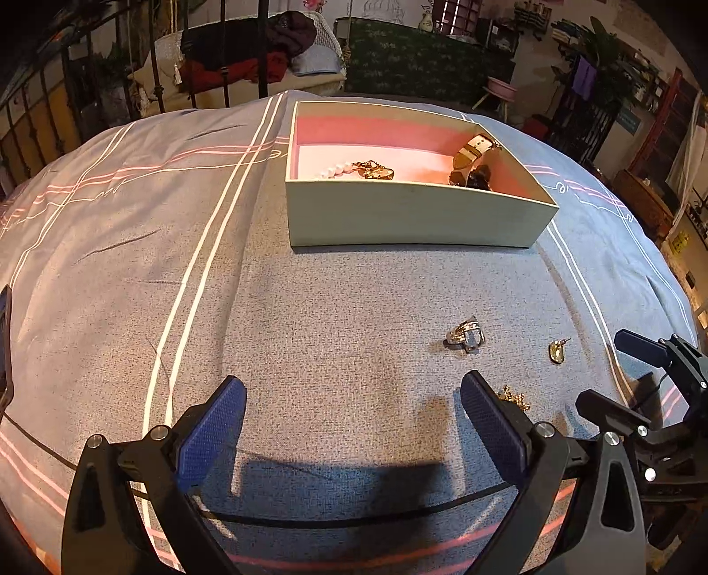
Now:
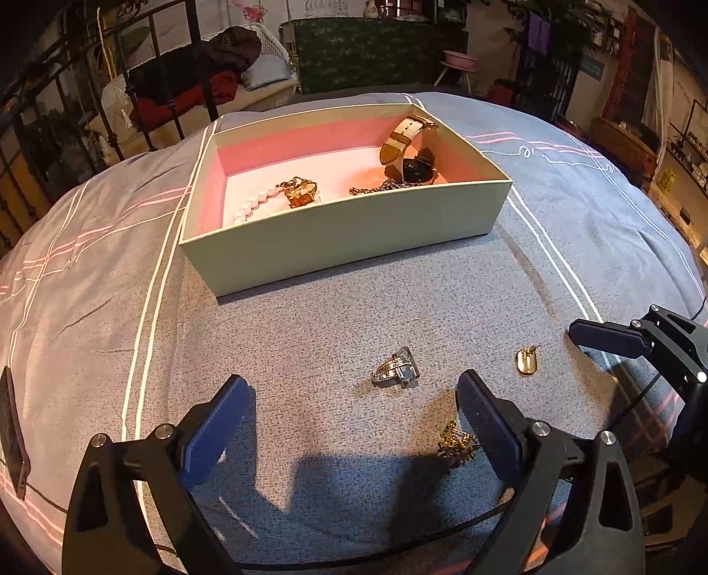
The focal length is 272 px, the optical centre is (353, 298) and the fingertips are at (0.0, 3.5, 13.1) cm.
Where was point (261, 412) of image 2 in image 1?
[339, 357]
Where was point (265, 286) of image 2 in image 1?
[343, 246]
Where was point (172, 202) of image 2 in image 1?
[233, 156]
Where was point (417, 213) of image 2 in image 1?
[486, 214]
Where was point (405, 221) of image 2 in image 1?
[475, 219]
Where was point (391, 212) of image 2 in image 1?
[465, 208]
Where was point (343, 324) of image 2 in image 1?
[420, 291]
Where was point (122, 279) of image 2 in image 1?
[171, 215]
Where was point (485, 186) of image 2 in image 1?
[539, 206]
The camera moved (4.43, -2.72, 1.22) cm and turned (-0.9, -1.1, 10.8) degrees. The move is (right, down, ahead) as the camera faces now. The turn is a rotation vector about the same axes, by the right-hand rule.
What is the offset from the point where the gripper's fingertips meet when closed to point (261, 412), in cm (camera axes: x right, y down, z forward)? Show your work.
Same point in image 1: (339, 357)
Lens distortion: too large to triangulate
Estimated depth ≈ 11.5 cm
Right of the camera ≈ -4.4 cm
Down from the camera ≈ 5.4 cm
From the fingertips = (right, down, depth) - fingertips = (-4.4, 5.4, 11.5) - (0.0, 3.5, 13.1) = (-4.4, 1.9, -1.6) cm
Between the fingers? maybe
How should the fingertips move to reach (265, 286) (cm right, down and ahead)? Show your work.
Same point in image 1: (343, 246)
Lens distortion: small
With the camera's turn undone = (343, 246) rotated by (0.9, 1.1, -10.8) degrees = (338, 244)
Parallax in x = 338 - 265 = 73 px
Pixels from centre = 338 - 353 = -15 px
Depth = (focal length * move right - pixels from centre * move ahead) / parallax = (272 * 4.43 - (-15) * 1.22) / 73 = (1204.96 - (-18.3)) / 73 = 1223.26 / 73 = 16.8 cm
Right of the camera ≈ -5.6 cm
Down from the camera ≈ -0.8 cm
From the fingertips = (right, down, depth) - fingertips = (-5.6, -0.8, 16.8) - (0.0, 3.5, 13.1) = (-5.6, -4.3, 3.7) cm
Between the fingers? no
